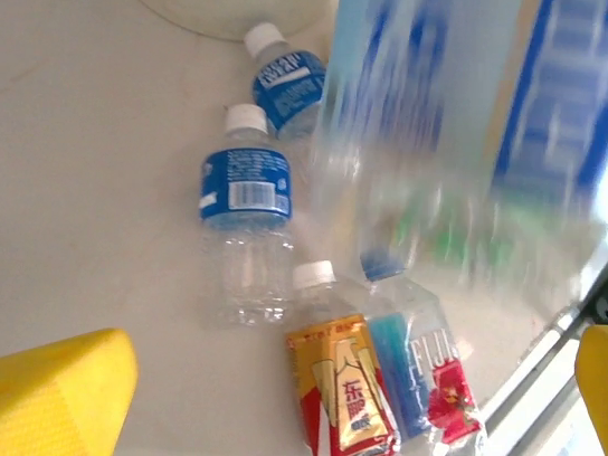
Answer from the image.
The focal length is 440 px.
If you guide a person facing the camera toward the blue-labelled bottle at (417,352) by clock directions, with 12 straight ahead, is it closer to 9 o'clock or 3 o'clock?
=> 9 o'clock
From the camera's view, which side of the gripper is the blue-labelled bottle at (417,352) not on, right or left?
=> left
